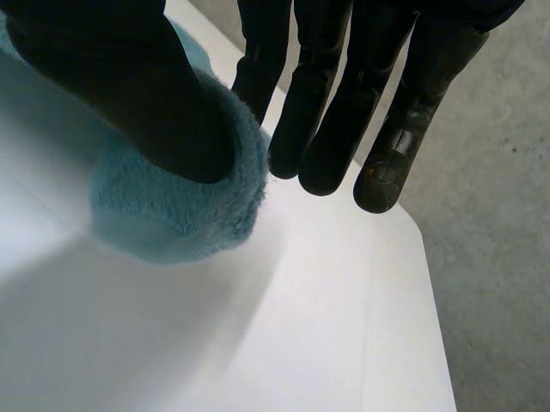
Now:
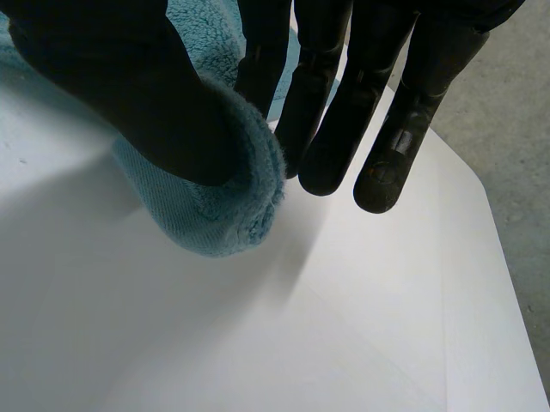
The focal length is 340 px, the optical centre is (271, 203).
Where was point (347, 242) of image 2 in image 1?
[268, 311]
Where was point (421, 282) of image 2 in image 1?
[342, 343]
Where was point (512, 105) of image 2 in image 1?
[440, 159]
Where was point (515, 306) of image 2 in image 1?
[440, 353]
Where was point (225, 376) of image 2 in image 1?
out of view
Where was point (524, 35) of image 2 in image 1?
[445, 101]
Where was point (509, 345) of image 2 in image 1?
[429, 395]
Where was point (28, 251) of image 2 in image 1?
out of view
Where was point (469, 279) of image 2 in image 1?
[394, 332]
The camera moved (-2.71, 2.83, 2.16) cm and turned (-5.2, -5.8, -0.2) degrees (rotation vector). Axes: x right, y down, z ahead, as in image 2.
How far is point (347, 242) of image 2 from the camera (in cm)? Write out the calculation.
In image 1: (268, 311)
Lens distortion: small
Without the rotation = (268, 311) rotated by (5.2, 5.8, 0.2) degrees = (302, 278)
Disparity in x = 302 - 347 = -45 px
Pixels from centre = 302 - 271 = 31 px
Depth = (focal length · move right - pixels from centre · move ahead) / disparity = (340 · (-2.71) - 31 · 2.16) / (-45) = (-921.4 - 66.96) / (-45) = -988.36 / (-45) = 22.0 cm
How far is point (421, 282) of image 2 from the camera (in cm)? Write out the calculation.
In image 1: (342, 343)
Lens distortion: small
Without the rotation = (342, 343) rotated by (5.2, 5.8, 0.2) degrees = (375, 312)
Disparity in x = 375 - 421 = -46 px
Pixels from centre = 375 - 271 = 104 px
Depth = (focal length · move right - pixels from centre · move ahead) / disparity = (340 · (-2.71) - 104 · 2.16) / (-46) = (-921.4 - 224.64) / (-46) = -1146.04 / (-46) = 24.9 cm
